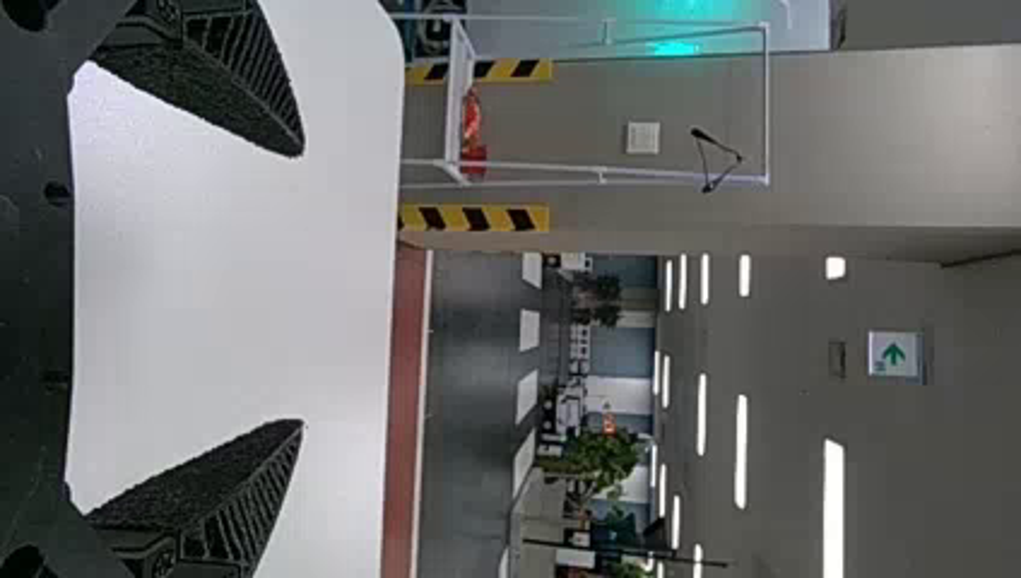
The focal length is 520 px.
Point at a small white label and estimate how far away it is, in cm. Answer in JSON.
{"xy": [894, 348], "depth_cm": 269.0}
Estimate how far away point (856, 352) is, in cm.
343.8
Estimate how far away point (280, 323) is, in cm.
36.8
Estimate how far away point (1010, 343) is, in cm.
214.3
